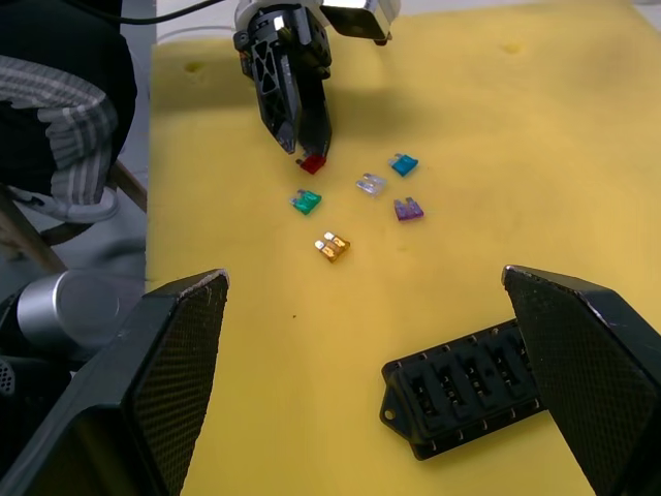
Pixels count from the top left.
How far back from the lens is the surface at (350, 298)?
=> 259 millimetres
Along the viewing direction, how far away is the surface at (121, 133)?
=> 679 millimetres
Is it the case that the surface at (86, 114) is closer to the camera than the surface at (445, 397)? Answer yes or no.
=> no
Distance from camera to the surface at (522, 422): does it exceed 100 millimetres? Answer yes or no.
=> yes
Distance of the surface at (198, 401) from the lens?
=> 80 millimetres
In this picture, how far from the camera is the surface at (27, 365)?
=> 321 millimetres
Could you work out the distance between the surface at (445, 397) and the surface at (27, 365)?
=> 325 millimetres
